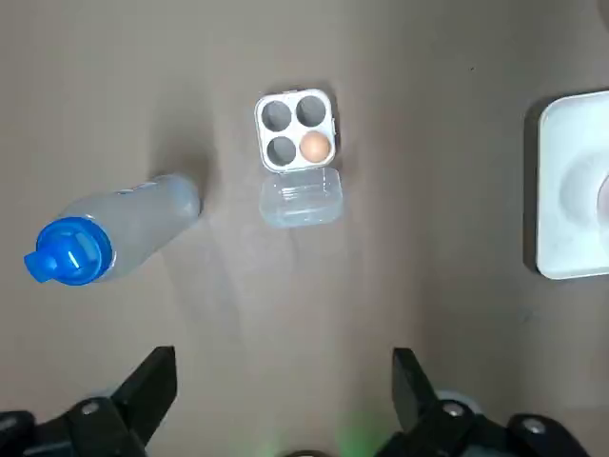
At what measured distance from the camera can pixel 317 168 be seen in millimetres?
514

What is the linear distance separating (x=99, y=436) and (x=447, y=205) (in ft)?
1.772

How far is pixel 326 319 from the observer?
1.974ft

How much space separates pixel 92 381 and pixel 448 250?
0.644 meters

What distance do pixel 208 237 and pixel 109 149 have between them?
194 mm

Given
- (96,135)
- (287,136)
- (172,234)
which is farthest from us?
(96,135)

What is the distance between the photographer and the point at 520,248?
561 mm

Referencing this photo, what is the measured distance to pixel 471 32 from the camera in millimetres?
488

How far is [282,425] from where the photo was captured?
65.5 cm

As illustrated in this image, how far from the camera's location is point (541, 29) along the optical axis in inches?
19.09

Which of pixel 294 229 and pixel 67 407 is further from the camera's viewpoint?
pixel 67 407

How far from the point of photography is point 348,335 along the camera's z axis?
1.993ft

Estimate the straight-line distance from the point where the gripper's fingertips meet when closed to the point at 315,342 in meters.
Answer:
0.475

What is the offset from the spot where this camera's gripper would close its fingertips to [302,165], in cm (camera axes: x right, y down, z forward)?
(0.3, -14.3, 34.4)

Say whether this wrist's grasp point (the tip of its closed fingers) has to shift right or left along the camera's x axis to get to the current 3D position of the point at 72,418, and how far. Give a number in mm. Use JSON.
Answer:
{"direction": "left", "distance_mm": 51}

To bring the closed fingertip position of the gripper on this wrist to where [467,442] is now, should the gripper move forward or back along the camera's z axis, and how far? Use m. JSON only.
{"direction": "back", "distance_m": 0.071}

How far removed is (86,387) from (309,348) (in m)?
0.405

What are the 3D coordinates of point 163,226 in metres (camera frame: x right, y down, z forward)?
(-0.169, -0.009, 0.436)

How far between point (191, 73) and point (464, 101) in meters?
0.382

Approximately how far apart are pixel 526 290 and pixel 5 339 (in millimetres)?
868

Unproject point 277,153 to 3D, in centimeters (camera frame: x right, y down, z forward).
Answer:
(-4.0, -11.3, 52.1)

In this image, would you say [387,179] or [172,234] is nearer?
[172,234]

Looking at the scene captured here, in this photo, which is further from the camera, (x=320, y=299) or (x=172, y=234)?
(x=320, y=299)

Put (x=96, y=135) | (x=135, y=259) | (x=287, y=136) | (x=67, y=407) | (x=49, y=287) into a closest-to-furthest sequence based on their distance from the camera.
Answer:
(x=135, y=259) → (x=287, y=136) → (x=96, y=135) → (x=49, y=287) → (x=67, y=407)

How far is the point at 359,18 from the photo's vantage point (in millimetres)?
488

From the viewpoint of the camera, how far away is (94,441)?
78 mm

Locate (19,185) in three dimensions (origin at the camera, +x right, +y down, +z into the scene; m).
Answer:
(-0.437, -0.074, 0.558)
